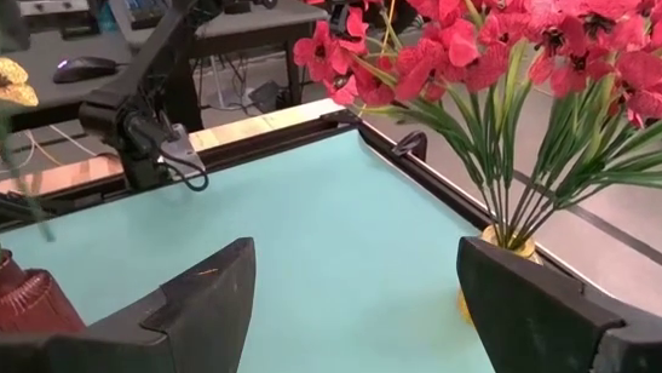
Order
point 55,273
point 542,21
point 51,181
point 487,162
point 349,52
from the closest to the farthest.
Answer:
point 542,21 → point 349,52 → point 487,162 → point 55,273 → point 51,181

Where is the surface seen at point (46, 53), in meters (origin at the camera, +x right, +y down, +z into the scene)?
(-0.725, -0.338, 0.986)

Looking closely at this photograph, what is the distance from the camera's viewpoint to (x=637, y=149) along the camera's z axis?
21.8cm

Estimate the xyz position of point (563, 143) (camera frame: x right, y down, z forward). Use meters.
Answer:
(0.147, -0.027, 0.248)

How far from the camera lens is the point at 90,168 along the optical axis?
65.4 centimetres

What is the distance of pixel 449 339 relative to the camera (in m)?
0.388

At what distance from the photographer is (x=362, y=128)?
724mm

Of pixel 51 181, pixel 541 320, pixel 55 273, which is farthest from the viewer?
pixel 51 181

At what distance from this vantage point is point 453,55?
201 millimetres

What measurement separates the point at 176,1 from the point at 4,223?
1.270ft

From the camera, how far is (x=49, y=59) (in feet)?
3.095

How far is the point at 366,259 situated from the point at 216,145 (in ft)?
1.225

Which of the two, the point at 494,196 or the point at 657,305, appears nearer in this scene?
the point at 494,196

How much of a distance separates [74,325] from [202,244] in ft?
0.543

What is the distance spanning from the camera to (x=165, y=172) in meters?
0.599

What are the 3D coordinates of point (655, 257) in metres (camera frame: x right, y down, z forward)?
(1.355, 0.296, 1.636)

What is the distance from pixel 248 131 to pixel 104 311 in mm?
415

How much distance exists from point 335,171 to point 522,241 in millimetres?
337

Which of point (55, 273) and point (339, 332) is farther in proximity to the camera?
point (55, 273)

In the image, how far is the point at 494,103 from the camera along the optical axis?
24.9 cm

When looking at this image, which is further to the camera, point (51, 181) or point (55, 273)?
point (51, 181)

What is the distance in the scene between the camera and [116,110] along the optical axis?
48.7 centimetres

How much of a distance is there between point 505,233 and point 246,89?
284.5 cm
